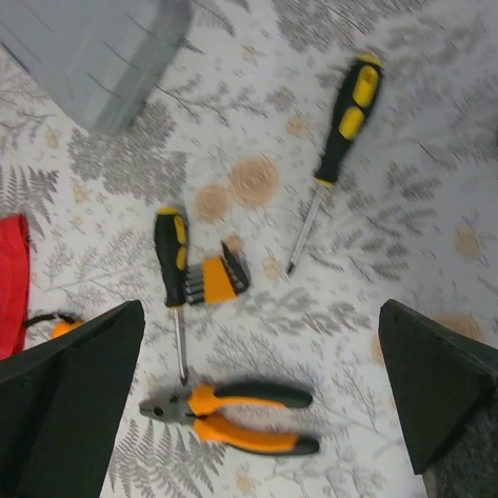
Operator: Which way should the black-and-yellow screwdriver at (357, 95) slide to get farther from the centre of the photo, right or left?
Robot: right
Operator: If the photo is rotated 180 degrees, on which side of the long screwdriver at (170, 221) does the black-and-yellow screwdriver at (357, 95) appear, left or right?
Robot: left
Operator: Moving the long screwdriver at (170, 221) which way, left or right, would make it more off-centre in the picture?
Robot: left
